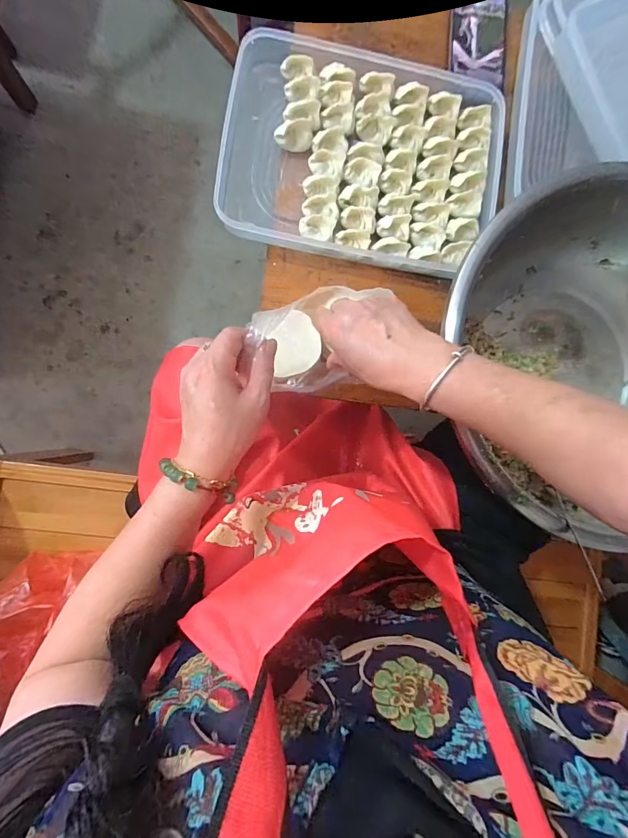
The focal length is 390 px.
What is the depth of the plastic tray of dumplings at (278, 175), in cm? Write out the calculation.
Edges: (223, 128), (499, 183)
Physical size ≈ 36.2 cm
Apparent size = sqrt((499 - 223)^2 + (183 - 128)^2) = 281 px
Distance from the camera = focal length * physical size / apparent size = 390 * 36.2 / 281 = 50.2 cm
